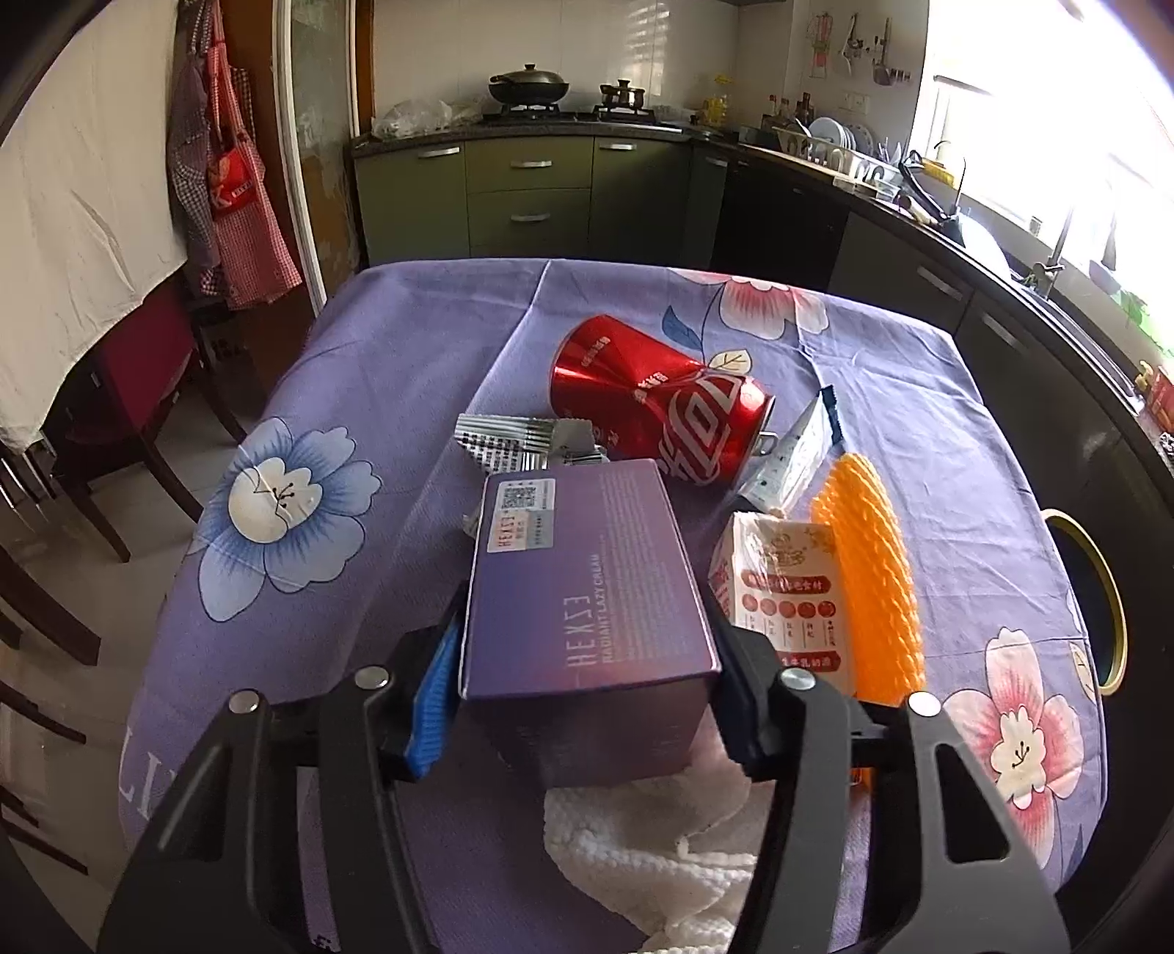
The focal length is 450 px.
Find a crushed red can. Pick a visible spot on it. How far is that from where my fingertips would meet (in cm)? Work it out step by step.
Where the fingertips would meet: pixel (582, 598), depth ≈ 13.1 cm
Crushed red can: pixel (650, 398), depth ≈ 20.4 cm
Forward = object depth − fingertip depth = 20.4 − 13.1 = 7.3 cm
Right of the fingertips ≈ 3.1 cm
Down from the fingertips ≈ -7.2 cm
Straight-line distance = √(forward² + right² + down²) = √(7.3² + 3.1² + (-7.2)²) = 10.7 cm
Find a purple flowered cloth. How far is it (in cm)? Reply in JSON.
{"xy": [328, 544], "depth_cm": 20.1}
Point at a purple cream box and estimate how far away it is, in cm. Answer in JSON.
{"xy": [588, 657], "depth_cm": 8.6}
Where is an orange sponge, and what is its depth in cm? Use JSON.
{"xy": [853, 505], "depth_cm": 16.0}
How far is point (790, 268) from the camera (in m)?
1.096
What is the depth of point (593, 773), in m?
0.113
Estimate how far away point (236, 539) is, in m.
0.193
